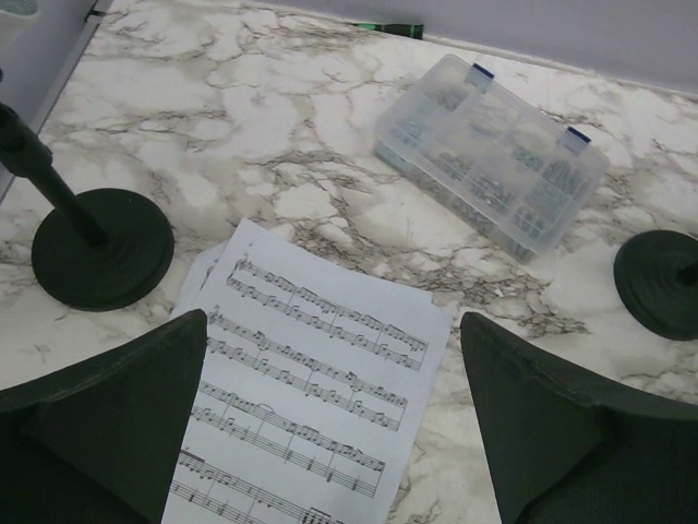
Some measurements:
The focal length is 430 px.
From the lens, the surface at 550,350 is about 382 mm away.
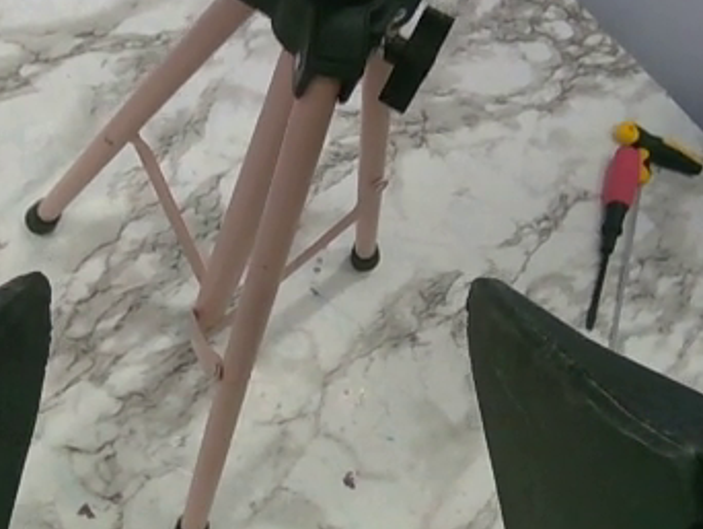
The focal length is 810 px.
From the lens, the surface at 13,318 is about 126 mm away.
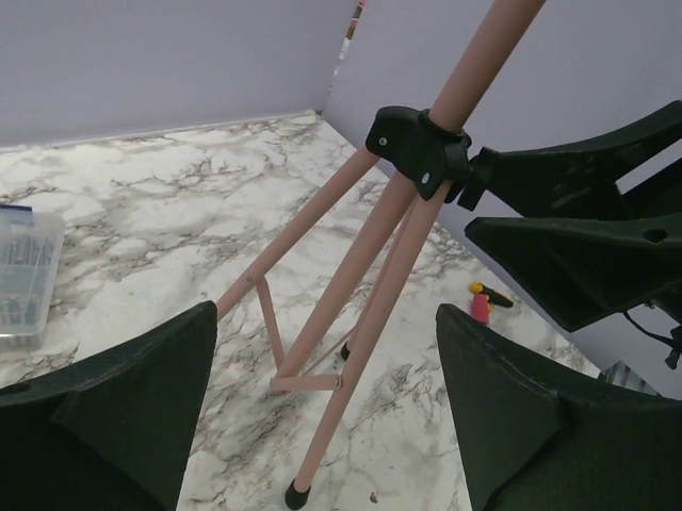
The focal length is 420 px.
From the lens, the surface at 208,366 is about 141 mm away.
